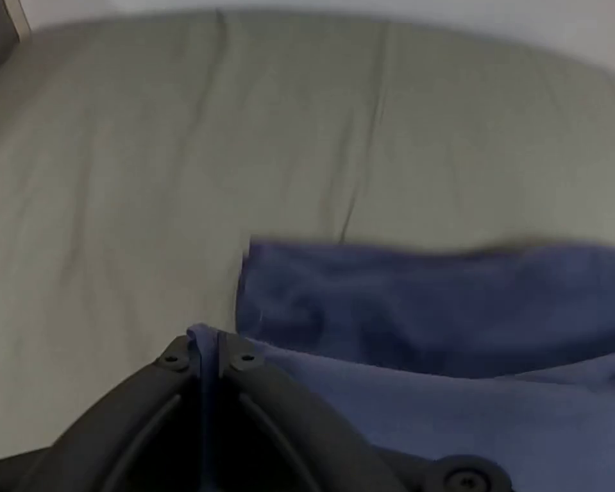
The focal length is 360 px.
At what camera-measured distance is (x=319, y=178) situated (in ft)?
1.021

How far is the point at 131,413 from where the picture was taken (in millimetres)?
67

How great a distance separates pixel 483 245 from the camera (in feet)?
0.947

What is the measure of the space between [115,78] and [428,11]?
52.9cm

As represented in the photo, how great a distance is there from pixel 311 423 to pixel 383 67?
1.486ft

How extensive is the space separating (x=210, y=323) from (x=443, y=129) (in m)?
0.303

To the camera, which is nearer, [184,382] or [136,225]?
[184,382]

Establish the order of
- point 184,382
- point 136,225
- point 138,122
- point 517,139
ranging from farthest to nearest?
1. point 517,139
2. point 138,122
3. point 136,225
4. point 184,382

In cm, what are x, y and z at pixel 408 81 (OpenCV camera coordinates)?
(13.4, -19.5, 41.7)

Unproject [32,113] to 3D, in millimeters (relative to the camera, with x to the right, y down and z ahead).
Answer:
(-334, -158, 337)

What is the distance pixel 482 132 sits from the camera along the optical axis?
374mm

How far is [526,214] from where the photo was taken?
313 mm

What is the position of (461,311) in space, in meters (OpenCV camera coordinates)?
(0.110, 0.048, 0.248)

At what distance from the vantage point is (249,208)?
11.24 inches

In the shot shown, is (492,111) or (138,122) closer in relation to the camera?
(138,122)

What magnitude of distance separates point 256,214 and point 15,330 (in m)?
0.206

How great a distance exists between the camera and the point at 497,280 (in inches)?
10.38

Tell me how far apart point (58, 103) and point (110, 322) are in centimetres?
31.5

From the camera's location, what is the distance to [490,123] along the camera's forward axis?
38.6 cm

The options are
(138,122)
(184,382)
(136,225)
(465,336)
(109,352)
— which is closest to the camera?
(184,382)

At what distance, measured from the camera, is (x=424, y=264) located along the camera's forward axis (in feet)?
0.892

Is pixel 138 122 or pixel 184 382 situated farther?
pixel 138 122

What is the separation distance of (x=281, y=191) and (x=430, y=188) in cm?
13.3
